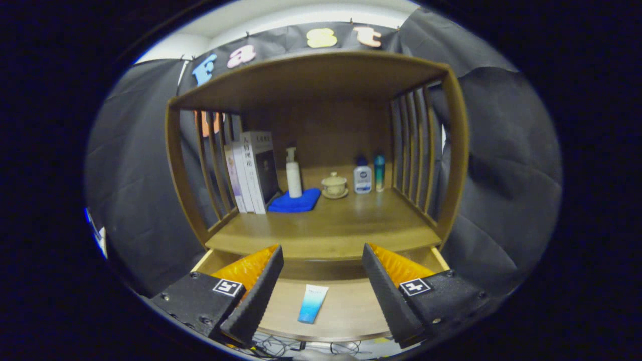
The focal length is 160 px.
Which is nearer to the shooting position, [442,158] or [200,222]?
[200,222]

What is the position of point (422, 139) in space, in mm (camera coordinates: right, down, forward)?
(227, -119, 315)

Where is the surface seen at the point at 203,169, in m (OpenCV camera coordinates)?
(-0.305, -0.042, 0.316)

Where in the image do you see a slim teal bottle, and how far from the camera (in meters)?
(379, 173), 0.534 meters

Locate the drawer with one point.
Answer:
[346, 316]

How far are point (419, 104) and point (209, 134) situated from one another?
54.2 cm

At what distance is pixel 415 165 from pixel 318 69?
0.349 meters

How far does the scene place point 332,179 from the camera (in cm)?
51.3

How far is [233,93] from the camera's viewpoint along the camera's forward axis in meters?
0.269

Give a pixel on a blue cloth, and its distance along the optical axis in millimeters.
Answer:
[295, 201], 473 millimeters

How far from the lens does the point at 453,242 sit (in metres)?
0.581

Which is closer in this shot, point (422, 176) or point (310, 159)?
point (422, 176)

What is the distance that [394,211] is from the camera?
39.1cm

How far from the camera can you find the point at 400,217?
360 millimetres

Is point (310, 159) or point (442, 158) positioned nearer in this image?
point (310, 159)

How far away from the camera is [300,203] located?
0.459 m

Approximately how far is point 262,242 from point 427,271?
1.036ft

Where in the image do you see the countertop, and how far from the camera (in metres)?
(326, 225), 0.363 metres

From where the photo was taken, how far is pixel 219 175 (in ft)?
1.268

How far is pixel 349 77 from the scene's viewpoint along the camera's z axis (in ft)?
0.890

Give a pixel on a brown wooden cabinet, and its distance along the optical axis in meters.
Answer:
(321, 150), 0.536 meters

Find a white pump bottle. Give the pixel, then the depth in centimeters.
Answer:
[293, 173], 51.9 centimeters

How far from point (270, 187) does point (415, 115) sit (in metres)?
0.485
